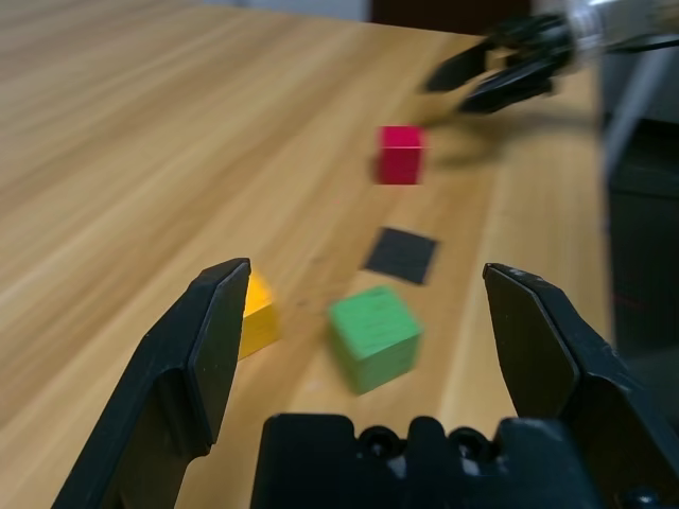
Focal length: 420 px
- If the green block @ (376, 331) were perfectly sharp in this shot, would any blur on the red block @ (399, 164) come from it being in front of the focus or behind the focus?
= behind the focus
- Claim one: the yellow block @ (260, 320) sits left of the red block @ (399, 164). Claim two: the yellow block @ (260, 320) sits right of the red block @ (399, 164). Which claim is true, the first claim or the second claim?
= the first claim
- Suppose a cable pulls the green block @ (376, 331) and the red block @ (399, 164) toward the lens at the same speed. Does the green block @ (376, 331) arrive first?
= yes
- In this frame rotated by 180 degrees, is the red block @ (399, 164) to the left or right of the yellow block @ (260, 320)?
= left
